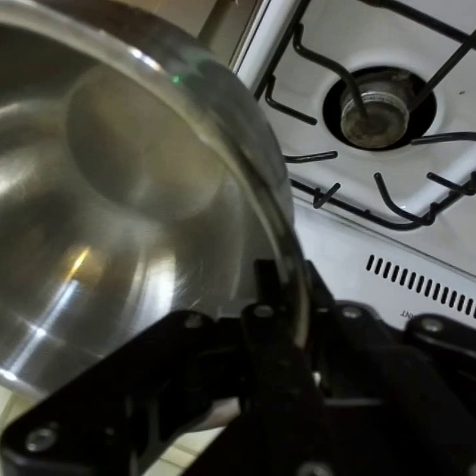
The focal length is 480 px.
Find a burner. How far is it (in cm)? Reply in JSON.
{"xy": [385, 131], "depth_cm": 44.9}
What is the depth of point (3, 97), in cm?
17.9
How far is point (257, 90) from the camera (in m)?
0.449
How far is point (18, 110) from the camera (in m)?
0.186
